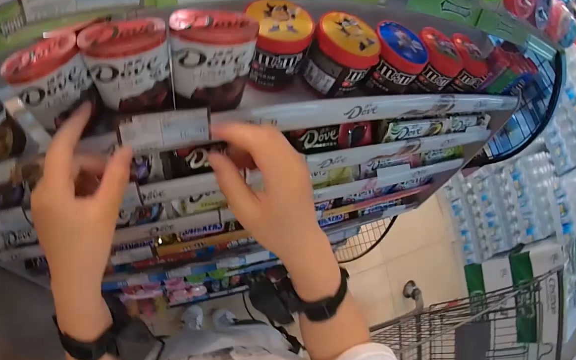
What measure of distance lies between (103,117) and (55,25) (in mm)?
111

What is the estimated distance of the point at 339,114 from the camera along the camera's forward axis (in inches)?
11.80

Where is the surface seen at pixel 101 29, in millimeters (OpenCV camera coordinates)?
(-113, -101, 152)

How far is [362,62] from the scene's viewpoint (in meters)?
0.26

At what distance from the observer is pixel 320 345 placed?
0.33 m

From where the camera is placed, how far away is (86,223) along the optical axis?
17.0 centimetres

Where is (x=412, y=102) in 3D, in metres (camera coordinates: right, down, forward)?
(0.149, -0.090, 0.328)

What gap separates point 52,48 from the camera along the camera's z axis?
135 mm

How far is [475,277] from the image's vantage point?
5.150 feet

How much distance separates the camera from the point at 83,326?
189 millimetres

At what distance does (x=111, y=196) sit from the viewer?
0.18 m

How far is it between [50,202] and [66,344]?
15.0 centimetres

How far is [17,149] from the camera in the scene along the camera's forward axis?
0.18 metres

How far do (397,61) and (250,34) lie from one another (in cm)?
16.6

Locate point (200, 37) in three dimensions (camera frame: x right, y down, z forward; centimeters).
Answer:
(-5.2, -9.4, 17.6)

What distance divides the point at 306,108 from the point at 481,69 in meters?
0.27

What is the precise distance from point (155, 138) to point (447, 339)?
1.28 m
